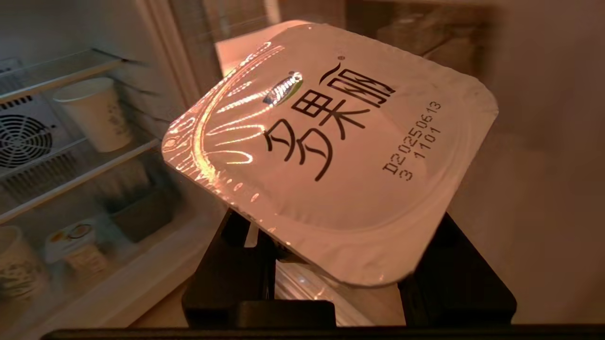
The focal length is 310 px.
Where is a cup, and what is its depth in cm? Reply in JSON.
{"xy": [24, 276], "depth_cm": 43.0}
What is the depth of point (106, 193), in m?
0.467
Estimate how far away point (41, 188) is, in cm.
40.4
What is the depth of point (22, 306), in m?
0.429
